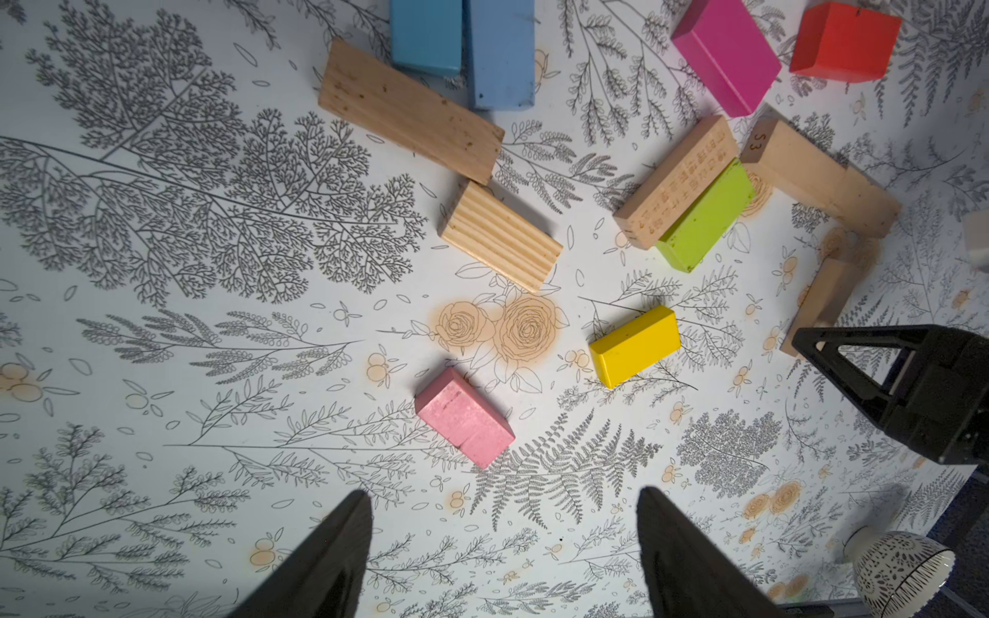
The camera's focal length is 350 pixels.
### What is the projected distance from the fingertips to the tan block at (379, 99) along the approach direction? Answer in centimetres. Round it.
10 cm

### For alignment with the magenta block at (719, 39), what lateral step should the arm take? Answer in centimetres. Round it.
11 cm right

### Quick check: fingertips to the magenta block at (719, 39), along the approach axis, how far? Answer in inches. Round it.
6 in

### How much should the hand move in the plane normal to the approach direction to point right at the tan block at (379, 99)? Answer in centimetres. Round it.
5 cm left, then 9 cm up

